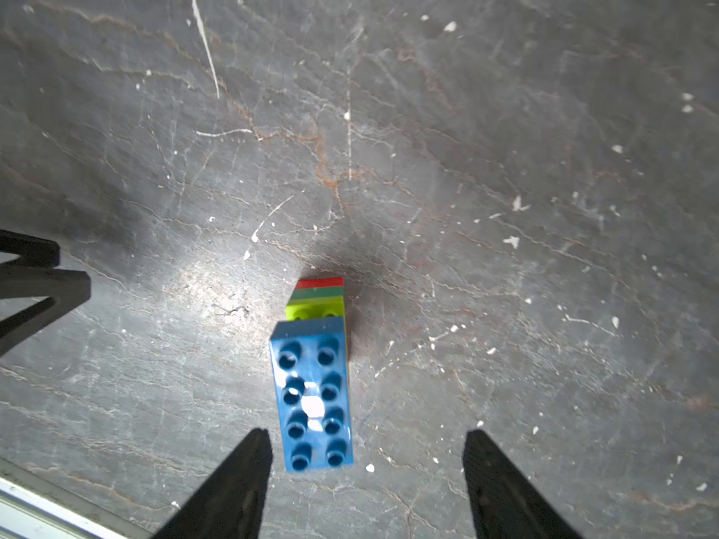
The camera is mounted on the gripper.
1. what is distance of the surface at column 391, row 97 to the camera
18.8 cm
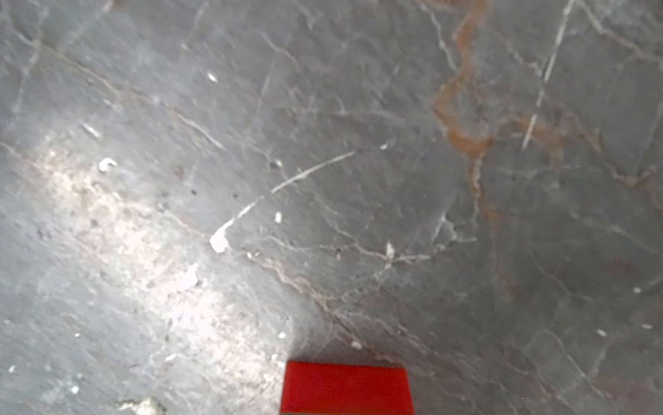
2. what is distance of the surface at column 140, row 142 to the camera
11.3 cm
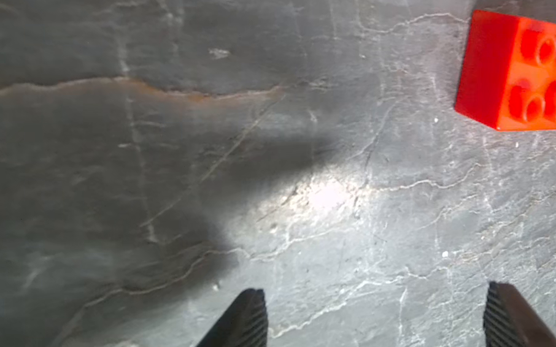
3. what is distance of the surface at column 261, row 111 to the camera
10.3 cm
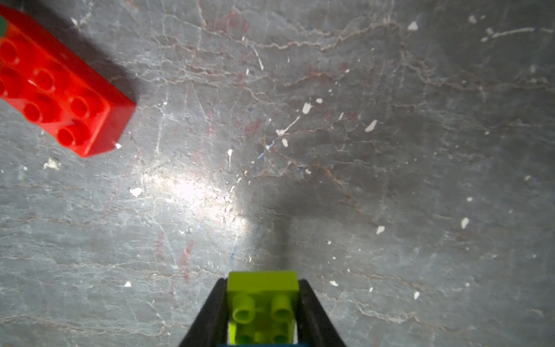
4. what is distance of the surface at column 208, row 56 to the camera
10.0 cm
